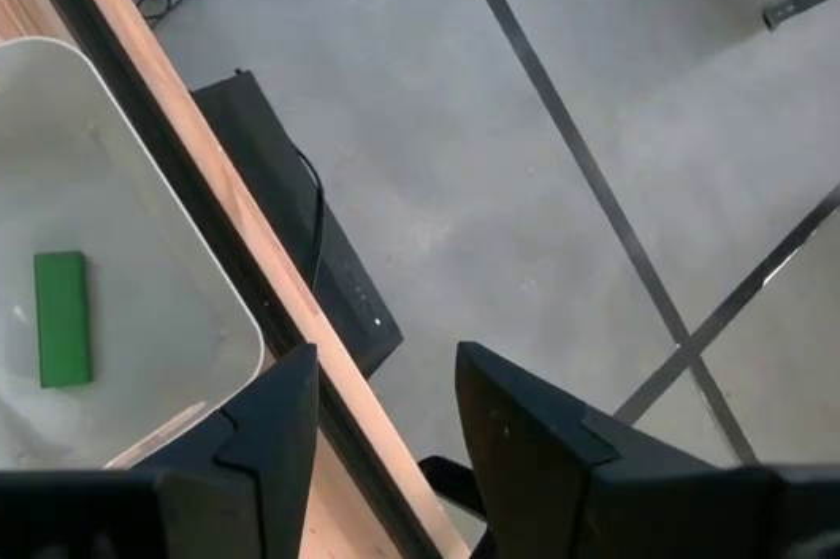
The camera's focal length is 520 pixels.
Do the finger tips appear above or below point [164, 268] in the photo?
In the photo, the finger tips are below point [164, 268].

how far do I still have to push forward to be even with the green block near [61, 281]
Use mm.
Around 173 mm to go.

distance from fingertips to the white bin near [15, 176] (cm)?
The fingertips are 28.6 cm from the white bin near [15, 176].

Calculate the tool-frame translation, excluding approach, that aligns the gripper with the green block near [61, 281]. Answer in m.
The in-plane displacement from the gripper axis to the green block near [61, 281] amounts to 0.171 m to the left and 0.049 m down.

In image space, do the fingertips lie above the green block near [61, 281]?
No.

